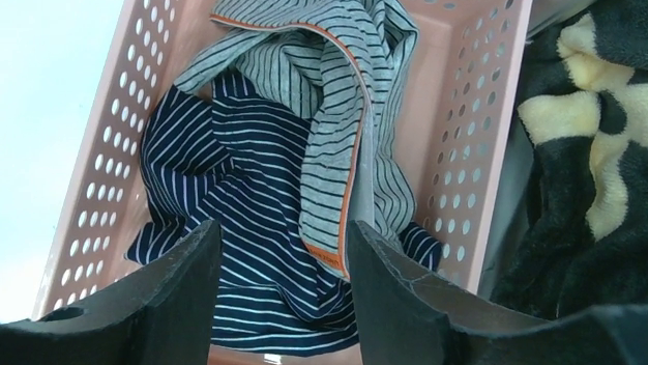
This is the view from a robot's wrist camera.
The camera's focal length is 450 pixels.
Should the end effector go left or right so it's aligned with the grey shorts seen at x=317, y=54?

Right, judging by the image.

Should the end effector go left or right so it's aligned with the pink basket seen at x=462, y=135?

Right, judging by the image.

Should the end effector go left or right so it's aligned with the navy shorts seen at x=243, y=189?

Left, judging by the image.

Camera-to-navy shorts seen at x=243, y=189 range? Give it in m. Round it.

Looks like 0.26 m.

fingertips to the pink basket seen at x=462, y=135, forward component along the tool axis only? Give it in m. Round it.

0.11 m or so.

